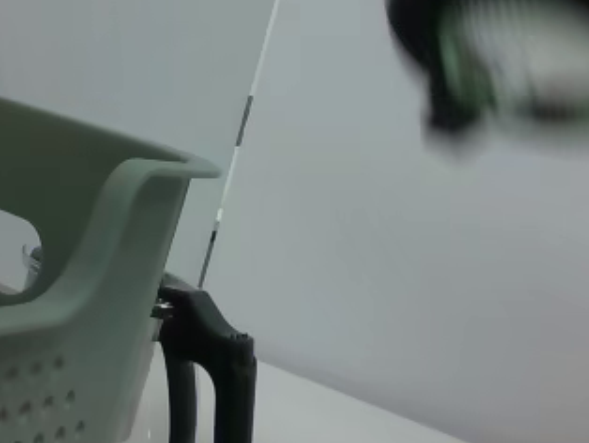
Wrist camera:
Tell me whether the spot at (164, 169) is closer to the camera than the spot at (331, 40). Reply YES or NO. YES.
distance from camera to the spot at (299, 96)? 0.935 meters.
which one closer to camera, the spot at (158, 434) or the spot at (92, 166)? The spot at (92, 166).
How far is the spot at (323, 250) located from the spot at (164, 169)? 0.650 meters.
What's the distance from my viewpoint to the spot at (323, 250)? 0.931 meters.
